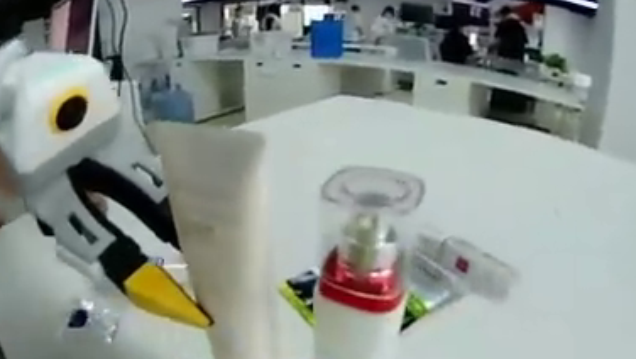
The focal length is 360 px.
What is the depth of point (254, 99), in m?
3.057
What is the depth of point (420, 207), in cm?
46.4
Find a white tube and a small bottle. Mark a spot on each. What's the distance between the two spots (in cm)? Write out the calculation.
White tube: at (215, 182), depth: about 14.5 cm
Small bottle: at (361, 292), depth: about 14.0 cm
Gap in the image plane: about 7.5 cm
Depth gap = 14.5 - 14.0 = 0.5 cm
Total distance = sqrt(gap in the image plane^2 + depth gap^2) = sqrt(7.5^2 + 0.5^2) = 7.5 cm
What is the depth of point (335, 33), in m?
2.751
